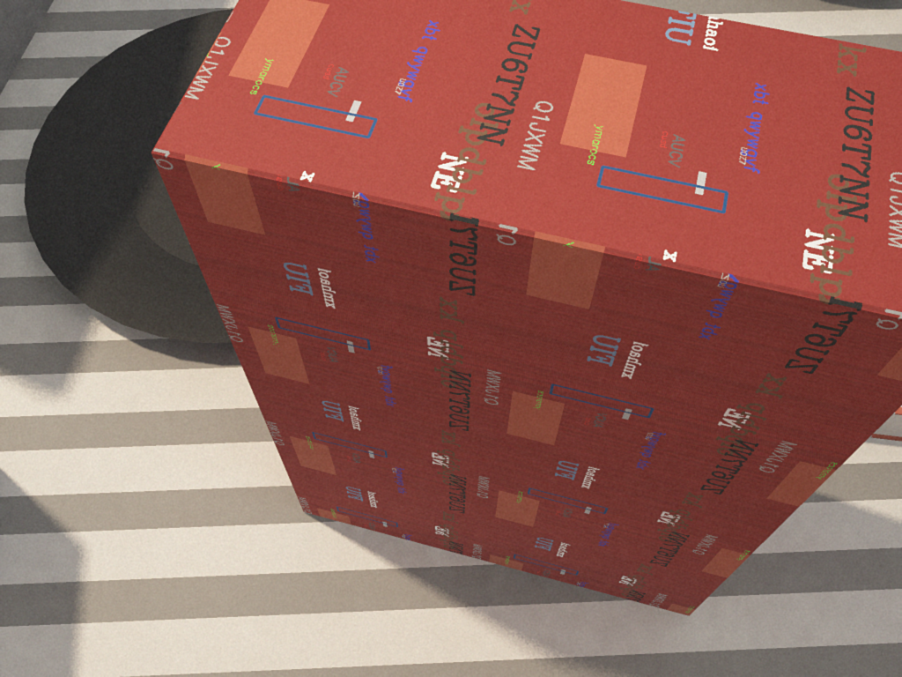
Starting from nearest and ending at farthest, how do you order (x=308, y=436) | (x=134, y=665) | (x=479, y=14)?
(x=479, y=14)
(x=308, y=436)
(x=134, y=665)

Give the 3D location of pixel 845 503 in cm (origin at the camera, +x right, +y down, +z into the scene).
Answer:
(15.4, 6.5, 35.2)

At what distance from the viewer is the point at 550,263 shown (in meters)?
0.166

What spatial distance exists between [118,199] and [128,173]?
0.017 m

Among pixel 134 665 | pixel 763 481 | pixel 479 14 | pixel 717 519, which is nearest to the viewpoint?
pixel 479 14

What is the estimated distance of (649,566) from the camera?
0.967 feet

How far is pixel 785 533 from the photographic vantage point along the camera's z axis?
34.6 cm

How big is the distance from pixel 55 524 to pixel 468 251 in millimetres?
252

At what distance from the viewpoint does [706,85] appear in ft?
0.584

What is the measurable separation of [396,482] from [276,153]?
0.148 meters

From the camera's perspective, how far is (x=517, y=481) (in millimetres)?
263

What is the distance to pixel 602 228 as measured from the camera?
16.1 centimetres

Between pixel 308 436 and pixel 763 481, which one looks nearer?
pixel 763 481

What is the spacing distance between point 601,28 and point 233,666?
0.823 ft

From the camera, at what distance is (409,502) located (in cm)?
30.5

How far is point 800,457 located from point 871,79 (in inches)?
3.25

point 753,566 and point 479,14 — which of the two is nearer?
point 479,14

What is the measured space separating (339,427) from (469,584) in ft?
0.345

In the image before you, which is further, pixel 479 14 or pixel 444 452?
pixel 444 452

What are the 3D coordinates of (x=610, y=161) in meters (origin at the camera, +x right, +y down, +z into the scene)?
(0.030, -0.033, 0.168)

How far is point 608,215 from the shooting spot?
162mm

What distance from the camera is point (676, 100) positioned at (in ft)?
0.578

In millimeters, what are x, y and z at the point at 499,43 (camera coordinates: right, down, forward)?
(10, -60, 184)
